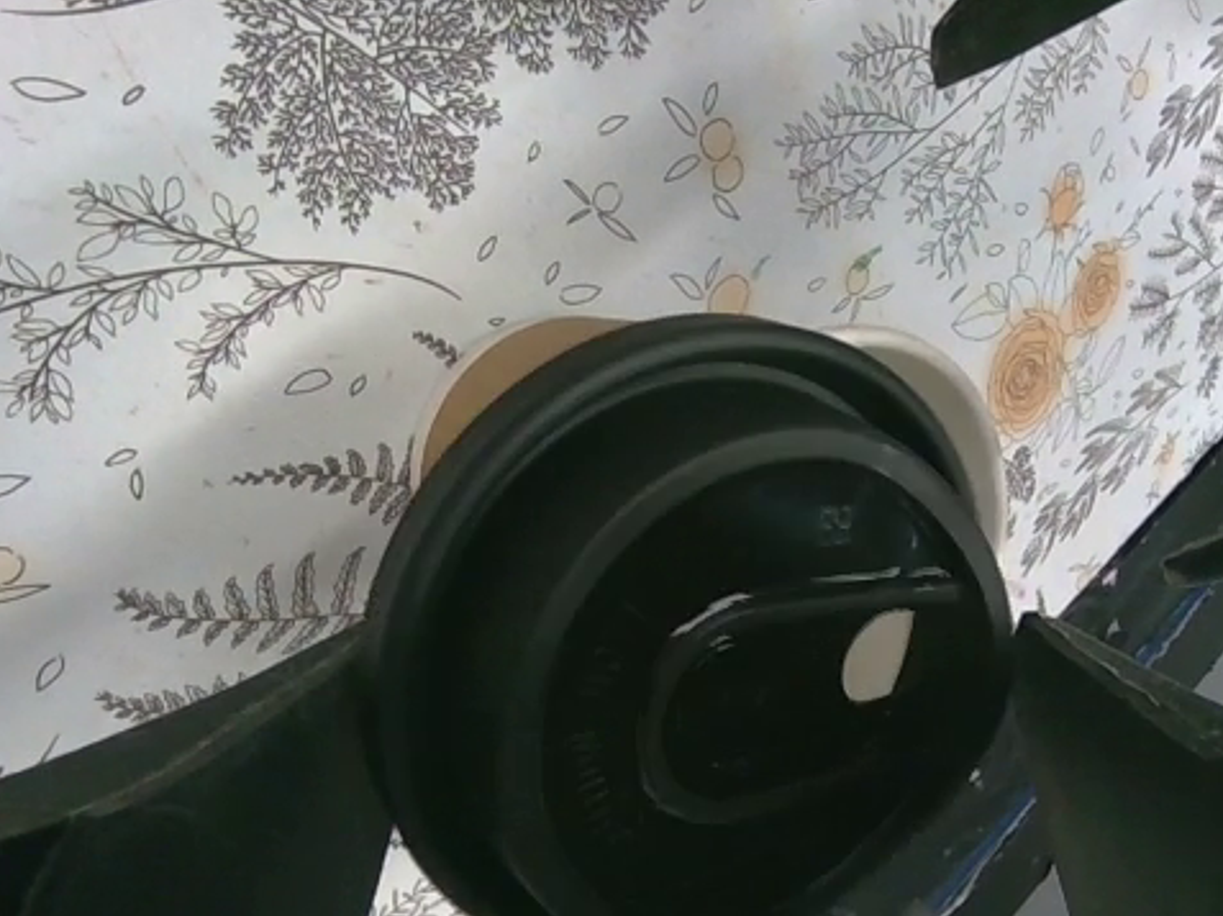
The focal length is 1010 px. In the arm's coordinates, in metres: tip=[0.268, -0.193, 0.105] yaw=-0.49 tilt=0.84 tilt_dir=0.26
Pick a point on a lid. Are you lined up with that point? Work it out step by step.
Lid: pixel (698, 660)
Where the gripper would land, going straight down: (719, 636)
Gap right in the image ≈ -0.023 m
Gap up in the image ≈ 0.014 m, after correcting for the viewing angle (in raw pixels, the point is below the landing spot)
Image right, in the arm's axes = (cos(yaw), sin(yaw)) = (cos(-0.49), sin(-0.49)) = (0.882, -0.471)
Image up, in the arm's axes = (-sin(yaw), cos(yaw)) = (0.471, 0.882)
Move = gap right × image right + gap up × image up = -0.023 × (0.882, -0.471) + 0.014 × (0.471, 0.882) = (-0.014, 0.023) m
New position = tip + move = (0.268, -0.193) + (-0.014, 0.023) = (0.254, -0.170) m
Distance to move = √((-0.014)² + 0.023²) = 0.027 m
Lined up (within 0.02 m)? 0.027 ≥ 0.02, so no
